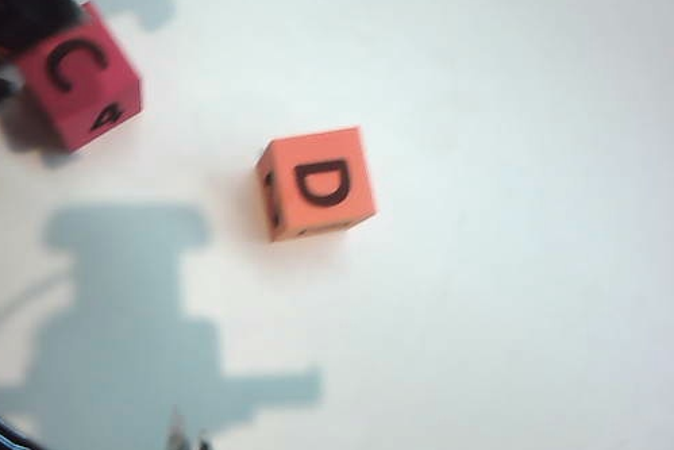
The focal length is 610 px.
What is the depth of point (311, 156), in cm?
33.5
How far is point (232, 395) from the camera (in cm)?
35.6
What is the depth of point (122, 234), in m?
0.362
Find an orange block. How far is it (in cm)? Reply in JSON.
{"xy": [312, 176], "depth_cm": 33.3}
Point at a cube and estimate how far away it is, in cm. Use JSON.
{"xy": [84, 84], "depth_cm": 32.3}
